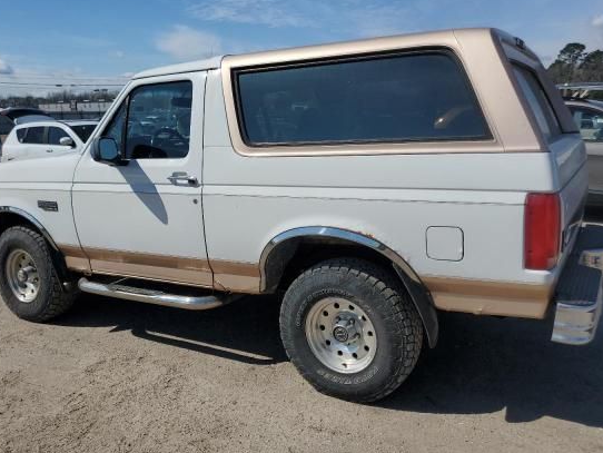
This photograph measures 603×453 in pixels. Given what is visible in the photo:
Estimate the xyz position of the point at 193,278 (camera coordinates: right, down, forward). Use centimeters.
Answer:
(-79, 38, 401)

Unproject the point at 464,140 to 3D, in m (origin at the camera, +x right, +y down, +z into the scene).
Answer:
(0.86, -0.45, 2.95)

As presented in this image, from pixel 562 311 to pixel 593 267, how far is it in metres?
0.75

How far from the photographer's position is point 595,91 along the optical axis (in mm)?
16922

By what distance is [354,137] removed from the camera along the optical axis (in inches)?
131

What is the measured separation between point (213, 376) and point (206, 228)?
1056mm

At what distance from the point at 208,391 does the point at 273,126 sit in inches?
71.3

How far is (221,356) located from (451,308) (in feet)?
6.23

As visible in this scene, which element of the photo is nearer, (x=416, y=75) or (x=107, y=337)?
(x=416, y=75)

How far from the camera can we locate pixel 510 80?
9.44ft

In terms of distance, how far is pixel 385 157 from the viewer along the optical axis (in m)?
3.12

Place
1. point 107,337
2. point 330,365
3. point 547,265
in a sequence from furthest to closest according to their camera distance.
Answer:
1. point 107,337
2. point 330,365
3. point 547,265

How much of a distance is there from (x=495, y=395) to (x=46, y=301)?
368 centimetres

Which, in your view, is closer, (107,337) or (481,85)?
(481,85)

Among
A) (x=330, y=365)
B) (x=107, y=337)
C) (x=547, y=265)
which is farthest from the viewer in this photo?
(x=107, y=337)

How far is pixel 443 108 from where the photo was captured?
3079mm

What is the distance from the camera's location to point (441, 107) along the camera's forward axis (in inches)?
122

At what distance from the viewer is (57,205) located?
14.9ft

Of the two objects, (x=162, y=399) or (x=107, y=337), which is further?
(x=107, y=337)

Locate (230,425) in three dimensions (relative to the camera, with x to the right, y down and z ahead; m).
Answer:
(-0.42, 1.19, 3.31)

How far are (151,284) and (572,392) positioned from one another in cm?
317

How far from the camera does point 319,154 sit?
332 centimetres

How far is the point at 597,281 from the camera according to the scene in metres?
3.24
